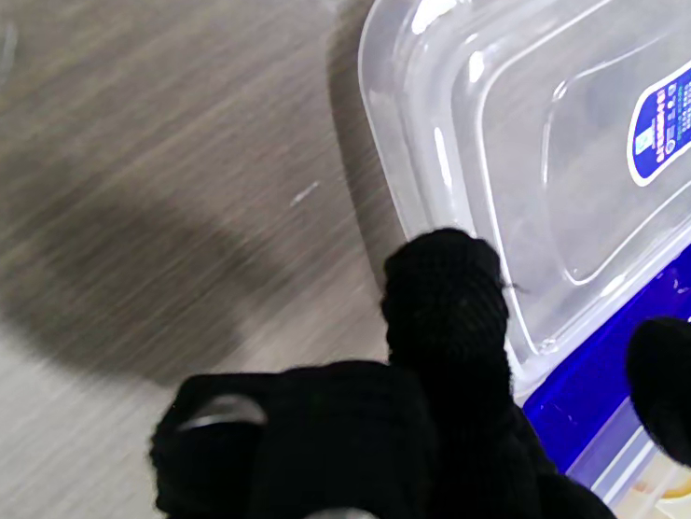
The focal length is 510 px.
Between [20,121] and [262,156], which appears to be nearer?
[20,121]

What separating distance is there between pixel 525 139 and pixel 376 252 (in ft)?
0.197

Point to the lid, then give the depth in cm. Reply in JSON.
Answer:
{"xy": [595, 133], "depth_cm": 17.5}

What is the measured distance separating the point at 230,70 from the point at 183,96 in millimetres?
10

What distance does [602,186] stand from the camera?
193 millimetres

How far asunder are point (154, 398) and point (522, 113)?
0.410ft

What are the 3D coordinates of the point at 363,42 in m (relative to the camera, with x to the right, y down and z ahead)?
(0.004, -0.047, 0.113)

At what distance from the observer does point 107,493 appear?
13.0cm

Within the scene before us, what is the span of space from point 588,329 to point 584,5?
0.435ft

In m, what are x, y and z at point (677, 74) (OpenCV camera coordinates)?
(0.133, -0.075, 0.187)

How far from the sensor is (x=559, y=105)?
15.7cm

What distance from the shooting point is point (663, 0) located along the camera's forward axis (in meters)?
0.164

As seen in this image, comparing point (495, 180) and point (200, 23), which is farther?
point (495, 180)

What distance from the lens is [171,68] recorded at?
9.5cm

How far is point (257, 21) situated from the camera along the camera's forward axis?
100mm

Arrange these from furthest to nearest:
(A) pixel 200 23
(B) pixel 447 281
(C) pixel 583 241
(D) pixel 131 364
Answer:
(C) pixel 583 241
(D) pixel 131 364
(A) pixel 200 23
(B) pixel 447 281

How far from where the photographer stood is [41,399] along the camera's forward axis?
11.0 centimetres

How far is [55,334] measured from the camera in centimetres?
10.5
